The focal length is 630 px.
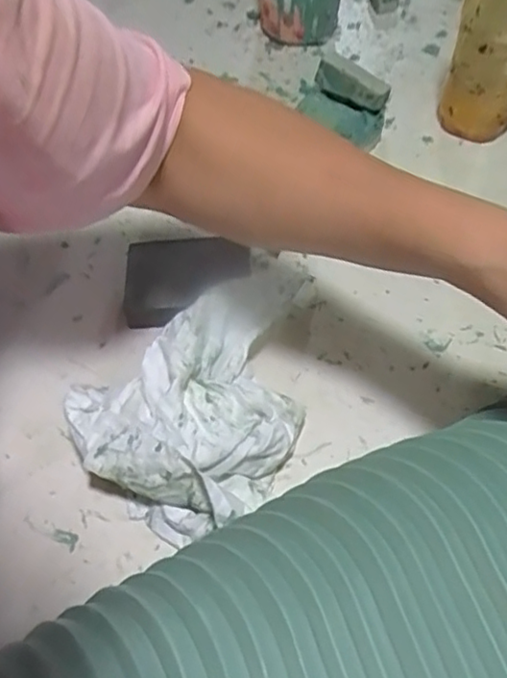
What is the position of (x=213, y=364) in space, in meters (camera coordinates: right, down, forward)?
(-0.028, 0.019, 0.447)

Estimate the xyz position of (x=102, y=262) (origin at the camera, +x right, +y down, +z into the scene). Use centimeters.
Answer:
(-12.9, -6.4, 54.8)

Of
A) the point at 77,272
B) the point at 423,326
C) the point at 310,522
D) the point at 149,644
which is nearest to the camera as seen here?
the point at 149,644

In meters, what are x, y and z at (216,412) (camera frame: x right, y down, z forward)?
(-0.024, 0.048, 0.408)

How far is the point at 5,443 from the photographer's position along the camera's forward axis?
0.455 m

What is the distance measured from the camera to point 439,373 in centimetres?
46.0

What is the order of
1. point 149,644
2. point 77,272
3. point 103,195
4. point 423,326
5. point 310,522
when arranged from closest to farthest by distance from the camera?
point 149,644 → point 310,522 → point 103,195 → point 423,326 → point 77,272

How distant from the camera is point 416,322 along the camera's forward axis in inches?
19.26

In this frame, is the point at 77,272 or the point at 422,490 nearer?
the point at 422,490

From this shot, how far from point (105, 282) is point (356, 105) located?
0.283 m

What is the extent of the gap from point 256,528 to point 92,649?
0.094 m

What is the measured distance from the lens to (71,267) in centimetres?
54.9

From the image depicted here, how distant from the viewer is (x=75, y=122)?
295 mm

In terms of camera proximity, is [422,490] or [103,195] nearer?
[422,490]

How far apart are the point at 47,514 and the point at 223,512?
0.139m

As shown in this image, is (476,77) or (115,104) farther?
(476,77)

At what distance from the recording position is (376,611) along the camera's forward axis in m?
0.270

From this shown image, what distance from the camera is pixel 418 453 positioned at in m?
0.318

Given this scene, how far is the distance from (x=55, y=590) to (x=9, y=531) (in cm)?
5.4

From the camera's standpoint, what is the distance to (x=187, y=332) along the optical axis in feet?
1.362

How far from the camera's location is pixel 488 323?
47.5 centimetres

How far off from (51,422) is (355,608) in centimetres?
27.9

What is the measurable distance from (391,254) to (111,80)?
0.512 ft
